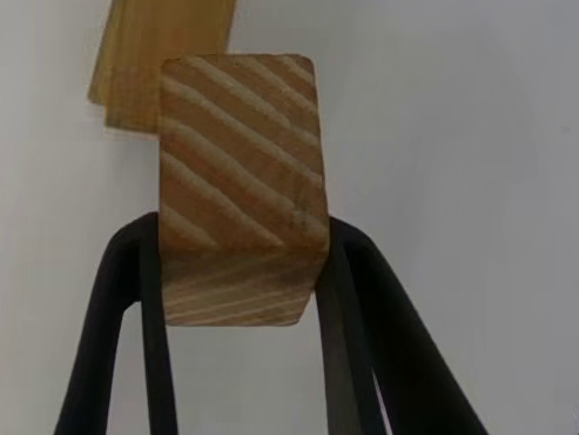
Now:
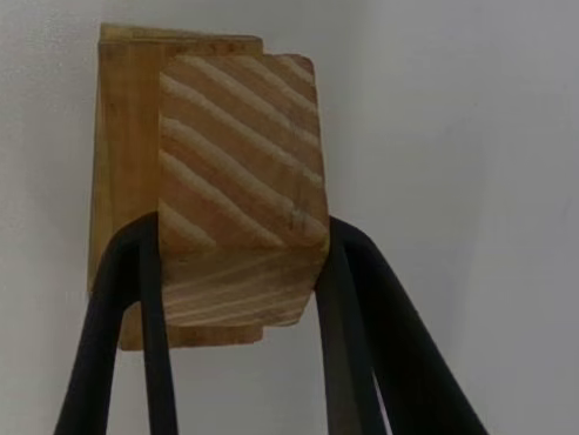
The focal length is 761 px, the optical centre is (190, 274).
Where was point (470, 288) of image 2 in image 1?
[381, 172]
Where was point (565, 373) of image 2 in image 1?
[440, 259]
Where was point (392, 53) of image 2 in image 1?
out of view
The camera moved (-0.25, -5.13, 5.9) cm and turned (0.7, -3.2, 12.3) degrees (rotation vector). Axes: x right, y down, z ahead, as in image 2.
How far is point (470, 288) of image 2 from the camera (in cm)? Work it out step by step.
Same point in image 1: (381, 172)
Lens distortion: small
With the camera's turn undone = (381, 172) rotated by (-0.7, 3.2, -12.3) degrees = (400, 137)
Parallax in y = 137 - 288 = -151 px
Pixels from centre = 137 - 274 = -137 px
Depth = (focal length * move down - pixels from centre * move ahead) / parallax = (761 * (-5.13) - (-137) * 5.9) / (-151) = (-3903.93 - (-808.3)) / (-151) = -3095.63 / (-151) = 20.5 cm
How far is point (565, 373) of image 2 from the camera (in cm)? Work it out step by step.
Same point in image 1: (440, 259)
Lens distortion: small
With the camera's turn undone = (440, 259) rotated by (-0.7, 3.2, -12.3) degrees = (479, 209)
Parallax in y = 209 - 373 = -164 px
Pixels from centre = 209 - 274 = -65 px
Depth = (focal length * move down - pixels from centre * move ahead) / parallax = (761 * (-5.13) - (-65) * 5.9) / (-164) = (-3903.93 - (-383.5)) / (-164) = -3520.43 / (-164) = 21.5 cm
